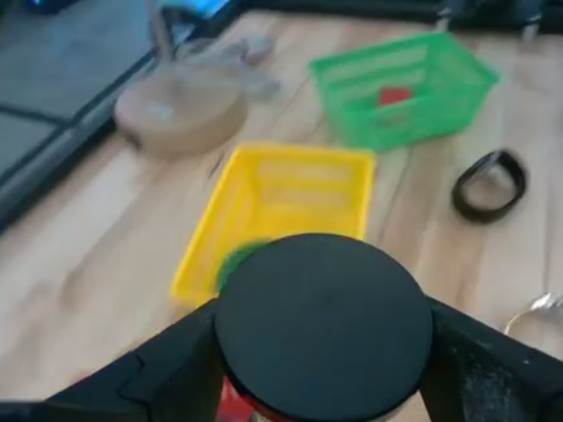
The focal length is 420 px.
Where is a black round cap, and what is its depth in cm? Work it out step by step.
Location: (321, 328)
Opposite edges: (218, 305), (427, 358)
Apparent size = sqrt((427 - 218)^2 + (358 - 305)^2) = 216 px
Real size ≈ 4.3 cm
Depth = focal length * real size / apparent size = 420 * 4.3 / 216 = 8.4 cm
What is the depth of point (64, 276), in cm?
35.0
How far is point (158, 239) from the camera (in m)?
0.367
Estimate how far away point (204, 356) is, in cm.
8.1
